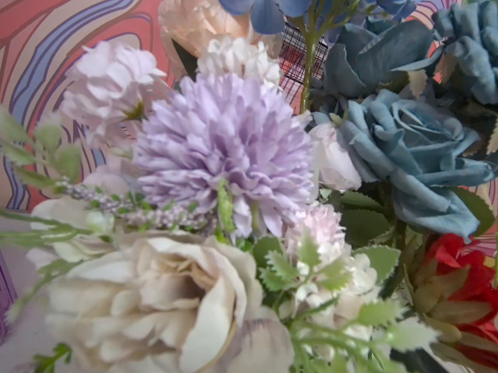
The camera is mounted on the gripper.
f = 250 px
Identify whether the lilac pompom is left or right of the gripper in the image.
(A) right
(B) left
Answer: B
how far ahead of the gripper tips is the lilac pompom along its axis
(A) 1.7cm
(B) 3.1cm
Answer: A
